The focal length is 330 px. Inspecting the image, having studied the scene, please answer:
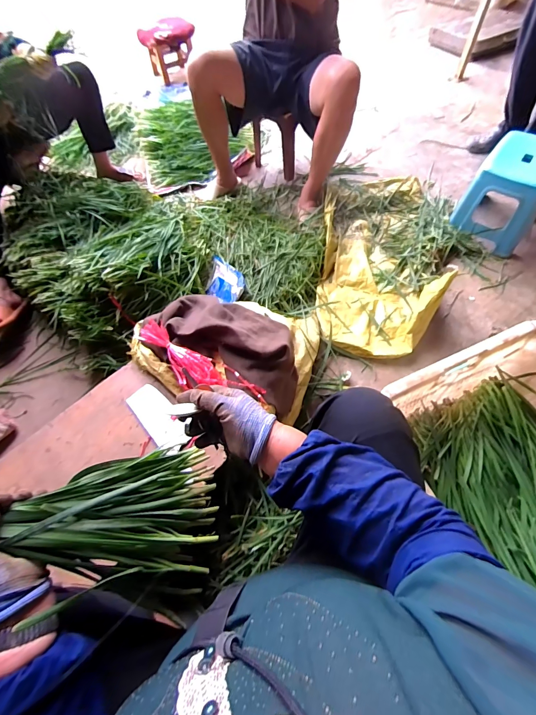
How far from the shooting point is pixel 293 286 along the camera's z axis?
1.180m

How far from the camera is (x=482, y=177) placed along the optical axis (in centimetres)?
112.3

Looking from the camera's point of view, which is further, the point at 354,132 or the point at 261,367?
the point at 354,132

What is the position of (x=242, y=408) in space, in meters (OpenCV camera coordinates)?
(-0.033, 0.067, 0.429)

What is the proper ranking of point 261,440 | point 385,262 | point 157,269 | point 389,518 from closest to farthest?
point 389,518 → point 261,440 → point 157,269 → point 385,262

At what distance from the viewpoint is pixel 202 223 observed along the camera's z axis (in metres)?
1.359

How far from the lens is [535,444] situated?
29.07 inches

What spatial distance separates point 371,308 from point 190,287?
64.0cm

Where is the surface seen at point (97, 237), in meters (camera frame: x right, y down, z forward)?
(-0.627, -0.441, 1.209)

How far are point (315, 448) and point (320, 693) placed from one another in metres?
0.220

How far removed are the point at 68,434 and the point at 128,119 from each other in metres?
1.901

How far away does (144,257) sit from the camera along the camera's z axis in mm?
1089

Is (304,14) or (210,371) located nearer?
(210,371)

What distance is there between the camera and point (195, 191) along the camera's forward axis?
149.6 cm

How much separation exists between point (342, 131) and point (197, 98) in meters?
0.535

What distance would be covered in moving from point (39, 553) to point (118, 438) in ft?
1.161

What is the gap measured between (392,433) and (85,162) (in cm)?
207.4

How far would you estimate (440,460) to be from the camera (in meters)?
0.728

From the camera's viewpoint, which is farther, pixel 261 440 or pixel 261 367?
pixel 261 367

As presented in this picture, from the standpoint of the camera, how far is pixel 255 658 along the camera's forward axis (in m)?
0.248

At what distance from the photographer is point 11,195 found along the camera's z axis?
4.508ft

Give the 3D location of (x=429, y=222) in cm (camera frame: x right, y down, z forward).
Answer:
(63.4, -52.9, 128.9)

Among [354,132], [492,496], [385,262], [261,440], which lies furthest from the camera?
[354,132]
